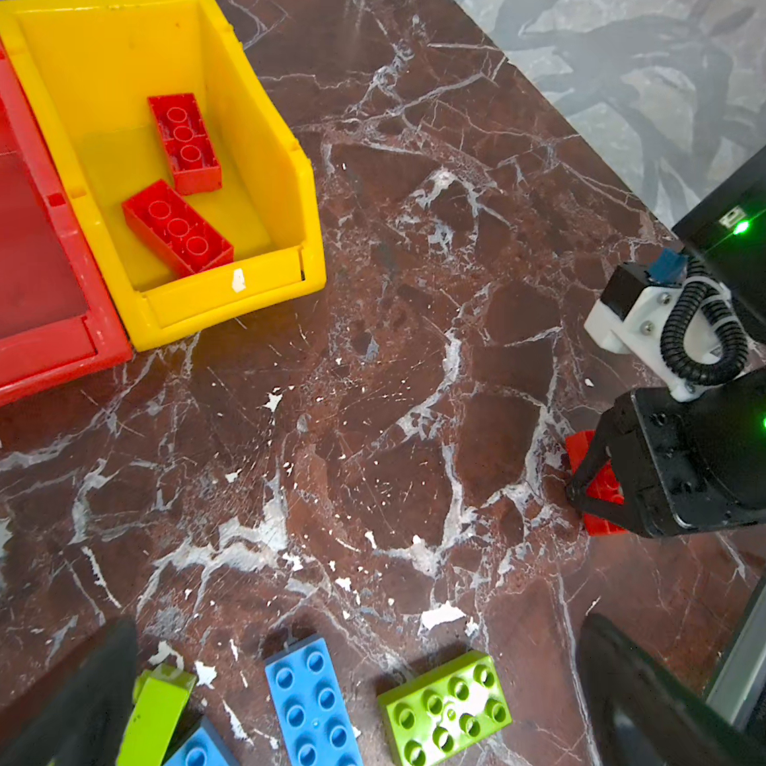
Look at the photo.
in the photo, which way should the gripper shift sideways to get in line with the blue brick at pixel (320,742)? left
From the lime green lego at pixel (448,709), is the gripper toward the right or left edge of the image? left
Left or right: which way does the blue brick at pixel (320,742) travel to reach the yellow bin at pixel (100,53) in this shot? left
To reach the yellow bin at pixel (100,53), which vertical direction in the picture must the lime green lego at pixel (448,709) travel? up
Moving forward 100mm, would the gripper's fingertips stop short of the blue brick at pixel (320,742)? no
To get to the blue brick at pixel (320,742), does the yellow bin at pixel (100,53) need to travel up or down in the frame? down
